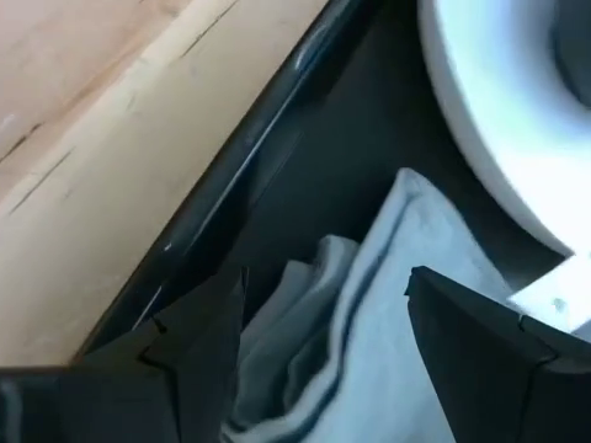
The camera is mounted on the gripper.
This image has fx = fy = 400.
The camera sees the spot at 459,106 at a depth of 0.174 meters.
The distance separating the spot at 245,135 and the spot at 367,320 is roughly 0.078 meters.
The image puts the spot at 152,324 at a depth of 0.072 meters.
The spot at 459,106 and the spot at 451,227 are 0.053 meters apart.
